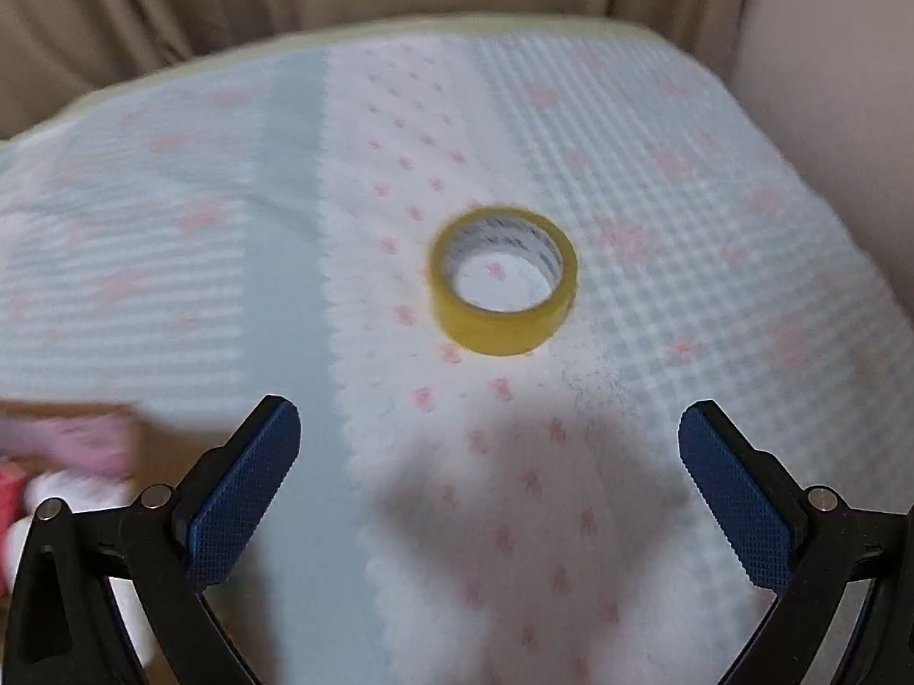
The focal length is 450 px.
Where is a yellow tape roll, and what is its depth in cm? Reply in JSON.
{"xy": [513, 230], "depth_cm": 33.1}
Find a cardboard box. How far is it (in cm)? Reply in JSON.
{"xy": [163, 455], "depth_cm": 23.1}
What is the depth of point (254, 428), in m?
0.090
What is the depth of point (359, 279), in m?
0.328
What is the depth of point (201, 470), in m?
0.074
